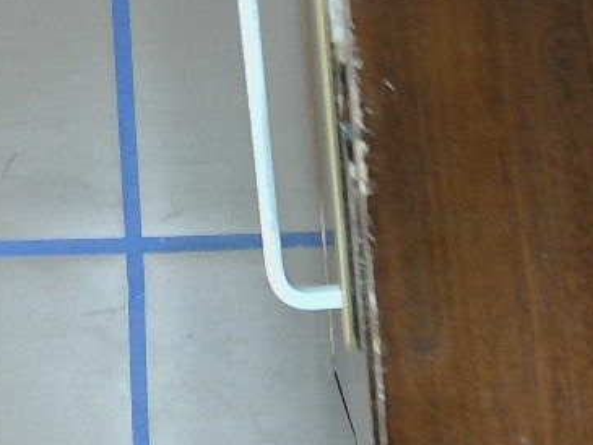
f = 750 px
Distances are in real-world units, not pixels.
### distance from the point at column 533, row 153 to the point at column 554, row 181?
about 13 millimetres

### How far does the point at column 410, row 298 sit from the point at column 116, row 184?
about 253 millimetres

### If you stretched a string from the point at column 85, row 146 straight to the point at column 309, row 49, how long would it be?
about 147 millimetres

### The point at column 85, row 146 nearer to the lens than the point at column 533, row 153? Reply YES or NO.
NO

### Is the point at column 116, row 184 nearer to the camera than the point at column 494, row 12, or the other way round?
the point at column 494, row 12

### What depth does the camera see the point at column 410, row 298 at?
about 261 millimetres

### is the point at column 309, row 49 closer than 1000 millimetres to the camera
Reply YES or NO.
YES

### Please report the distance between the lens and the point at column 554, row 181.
about 259 millimetres

